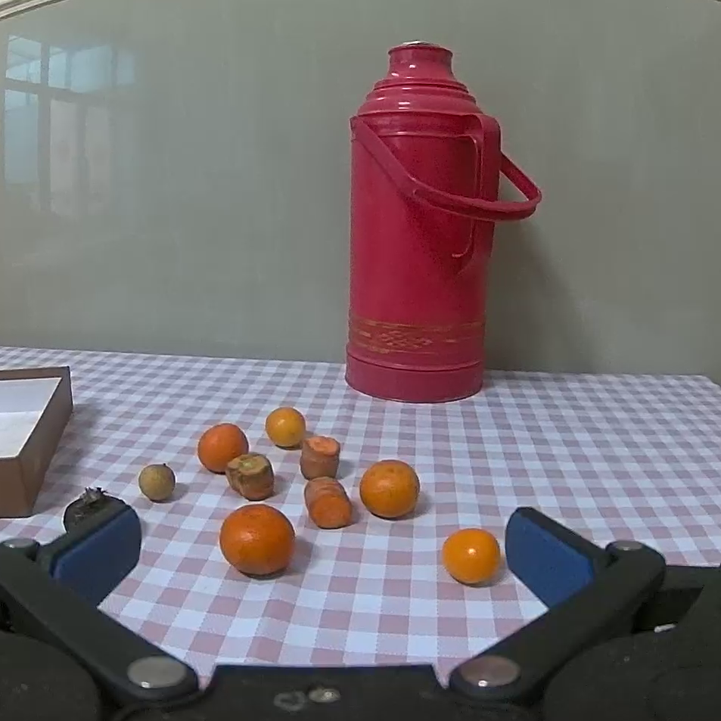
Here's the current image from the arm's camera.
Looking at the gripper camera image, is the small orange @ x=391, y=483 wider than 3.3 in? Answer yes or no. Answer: no
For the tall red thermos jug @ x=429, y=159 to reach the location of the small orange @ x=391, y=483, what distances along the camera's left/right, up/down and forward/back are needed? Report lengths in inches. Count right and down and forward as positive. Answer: -2, 11, -6
